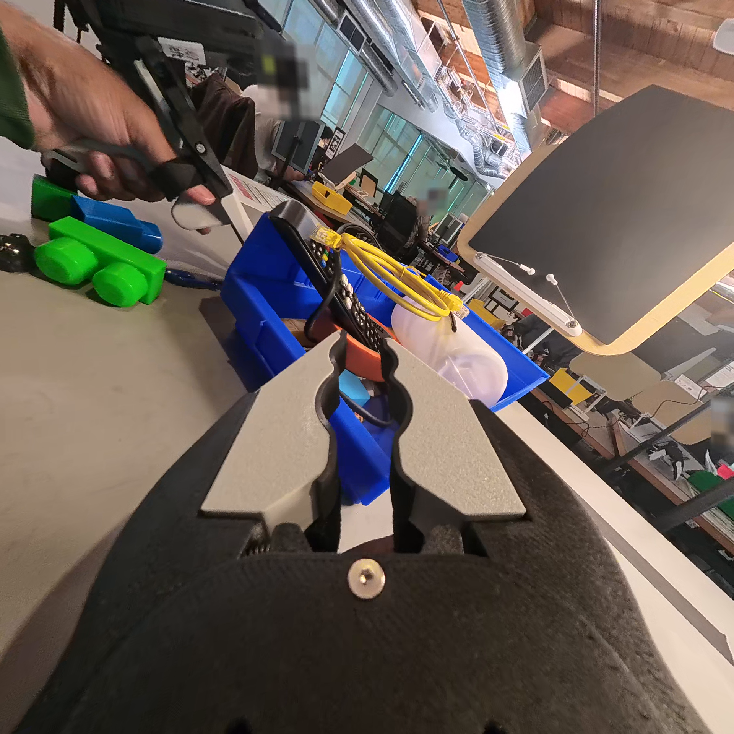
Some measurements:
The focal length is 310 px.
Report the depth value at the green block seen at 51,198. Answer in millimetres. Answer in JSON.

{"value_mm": 239}

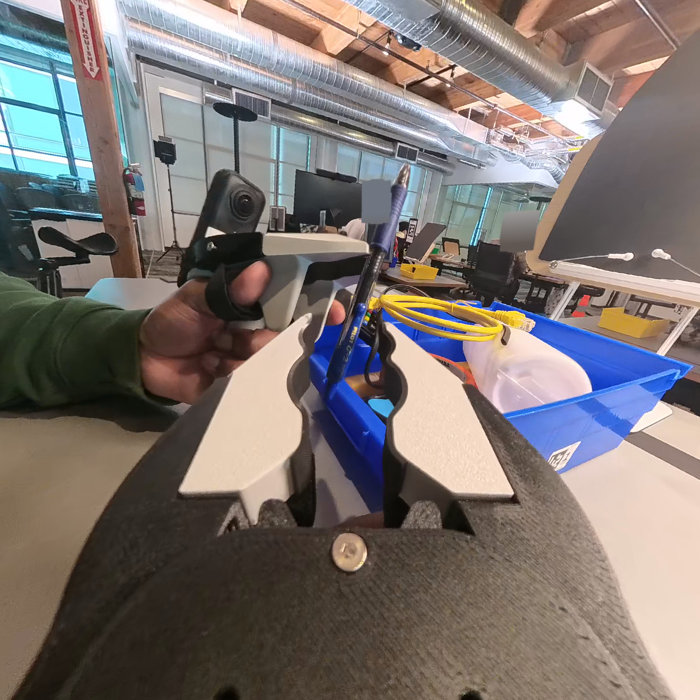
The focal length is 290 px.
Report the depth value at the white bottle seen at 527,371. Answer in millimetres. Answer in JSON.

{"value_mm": 219}

